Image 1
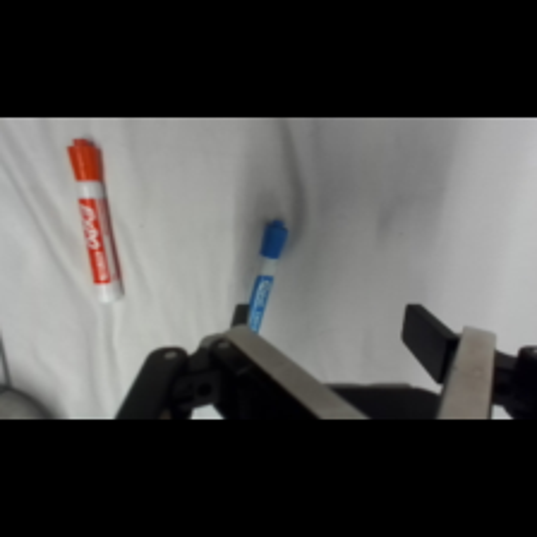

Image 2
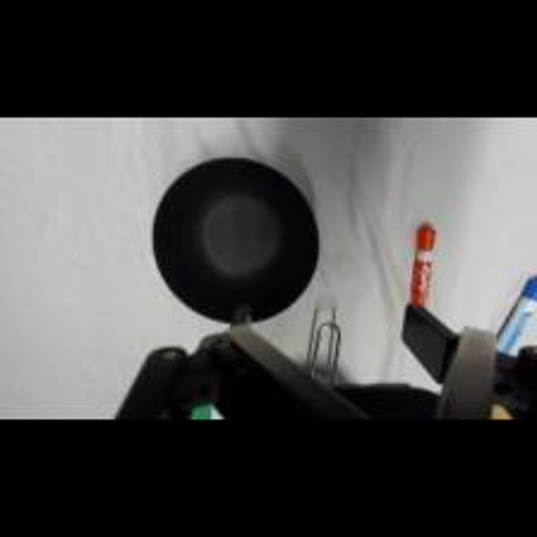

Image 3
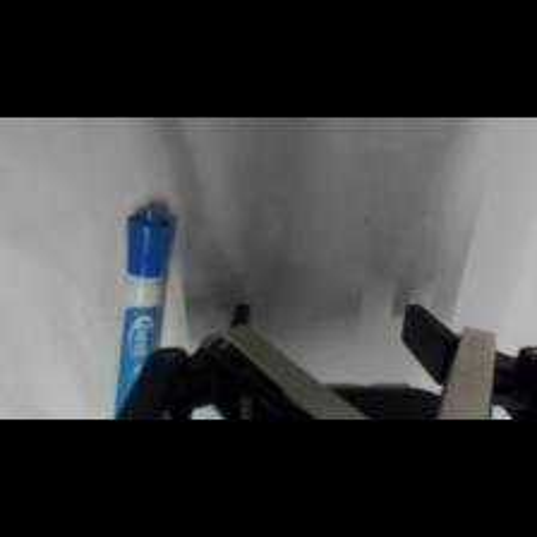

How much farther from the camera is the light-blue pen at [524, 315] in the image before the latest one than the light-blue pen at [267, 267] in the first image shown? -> 13.4 cm
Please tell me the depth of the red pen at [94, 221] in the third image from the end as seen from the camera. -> 21.1 cm
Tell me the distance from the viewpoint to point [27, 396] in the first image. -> 25.5 cm
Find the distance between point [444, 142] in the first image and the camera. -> 22.5 cm
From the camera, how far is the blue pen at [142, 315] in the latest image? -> 12.1 cm
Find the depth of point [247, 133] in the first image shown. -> 21.5 cm
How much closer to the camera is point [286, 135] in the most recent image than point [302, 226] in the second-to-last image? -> 19.7 cm
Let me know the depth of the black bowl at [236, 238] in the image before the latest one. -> 35.8 cm
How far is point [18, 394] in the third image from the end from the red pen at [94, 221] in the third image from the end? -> 17.5 cm
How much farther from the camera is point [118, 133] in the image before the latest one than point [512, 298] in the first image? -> 7.1 cm
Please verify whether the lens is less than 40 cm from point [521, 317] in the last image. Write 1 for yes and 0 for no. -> 1
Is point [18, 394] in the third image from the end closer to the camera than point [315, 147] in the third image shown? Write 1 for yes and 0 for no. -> 0
